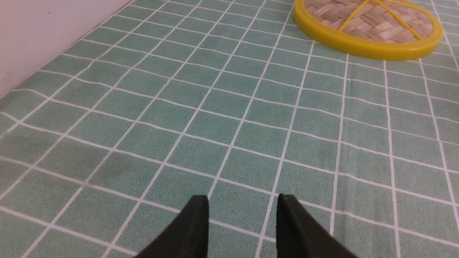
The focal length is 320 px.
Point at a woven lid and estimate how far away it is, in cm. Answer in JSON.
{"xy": [384, 20], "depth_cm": 46.9}
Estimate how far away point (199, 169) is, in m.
0.285
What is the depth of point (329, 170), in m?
0.292
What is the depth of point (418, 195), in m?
0.278
